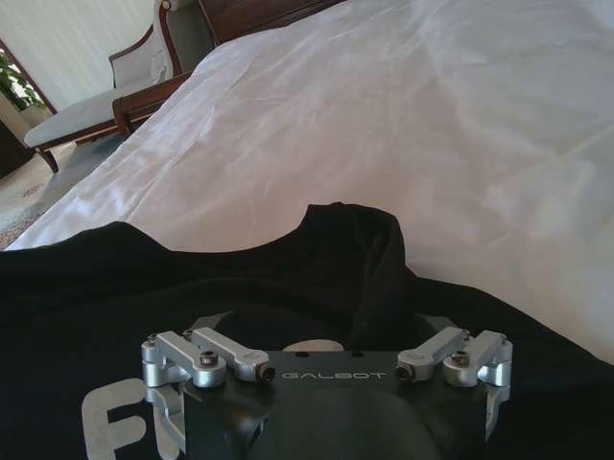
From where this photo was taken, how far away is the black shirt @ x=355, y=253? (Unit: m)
Close to 0.29 m.
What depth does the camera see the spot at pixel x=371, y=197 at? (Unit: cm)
The depth is 35 cm.
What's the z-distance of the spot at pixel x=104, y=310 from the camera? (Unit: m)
Roughly 0.27 m from the viewpoint.
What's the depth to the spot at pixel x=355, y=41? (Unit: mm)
Estimated at 759 mm.
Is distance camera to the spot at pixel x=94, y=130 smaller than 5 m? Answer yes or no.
yes
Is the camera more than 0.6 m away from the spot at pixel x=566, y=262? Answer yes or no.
no
